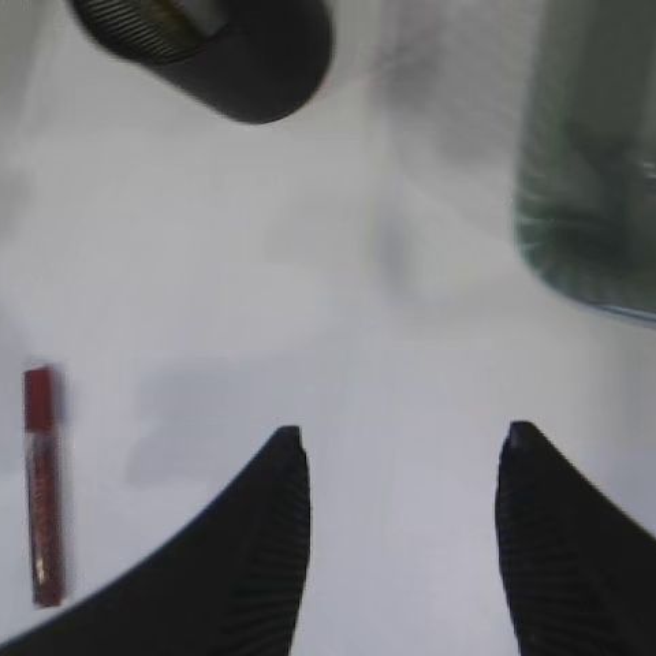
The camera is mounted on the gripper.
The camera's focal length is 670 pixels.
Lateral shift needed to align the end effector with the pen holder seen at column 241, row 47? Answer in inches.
left by 2.3 inches

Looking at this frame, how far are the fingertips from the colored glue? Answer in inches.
12.8 inches

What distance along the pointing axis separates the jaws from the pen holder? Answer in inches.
7.4 inches

